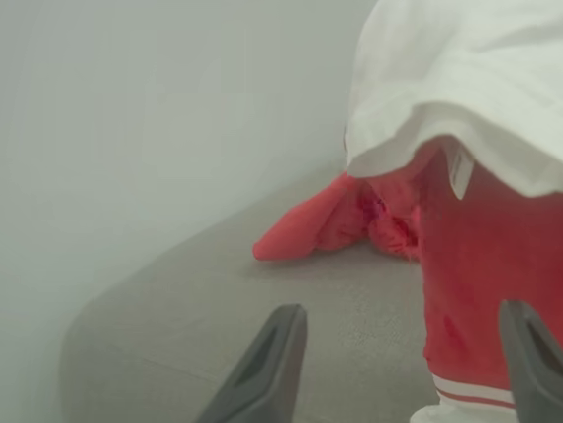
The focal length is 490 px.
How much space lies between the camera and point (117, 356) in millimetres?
477

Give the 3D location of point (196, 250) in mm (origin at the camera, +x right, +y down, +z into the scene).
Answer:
(-96, 47, 611)

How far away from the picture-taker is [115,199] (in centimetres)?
72.8

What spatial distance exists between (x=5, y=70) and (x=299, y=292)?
0.39 meters

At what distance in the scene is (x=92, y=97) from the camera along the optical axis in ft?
2.23

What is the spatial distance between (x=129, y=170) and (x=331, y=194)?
0.37 metres

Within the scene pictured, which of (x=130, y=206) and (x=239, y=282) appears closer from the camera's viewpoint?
(x=239, y=282)

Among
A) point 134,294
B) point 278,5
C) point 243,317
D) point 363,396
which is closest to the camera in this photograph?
point 363,396

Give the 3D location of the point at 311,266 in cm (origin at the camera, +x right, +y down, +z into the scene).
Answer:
(3.1, 5.7, 50.4)

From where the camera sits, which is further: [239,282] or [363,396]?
[239,282]

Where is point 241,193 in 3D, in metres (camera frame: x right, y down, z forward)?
(-0.065, -0.030, 0.917)

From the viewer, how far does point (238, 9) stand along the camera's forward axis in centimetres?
82.5

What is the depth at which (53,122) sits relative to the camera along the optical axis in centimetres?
64.9

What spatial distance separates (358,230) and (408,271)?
0.222 feet

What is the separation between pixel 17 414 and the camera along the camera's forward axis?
2.183 feet

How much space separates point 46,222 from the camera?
0.66m

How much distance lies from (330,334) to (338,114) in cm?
77.6

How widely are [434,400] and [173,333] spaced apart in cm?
25.0

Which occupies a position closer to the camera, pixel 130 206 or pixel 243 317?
pixel 243 317

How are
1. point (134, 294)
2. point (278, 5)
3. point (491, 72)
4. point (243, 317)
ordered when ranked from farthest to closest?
point (278, 5), point (134, 294), point (243, 317), point (491, 72)

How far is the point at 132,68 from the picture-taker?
71.2 cm

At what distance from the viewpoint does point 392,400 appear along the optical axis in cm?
33.6
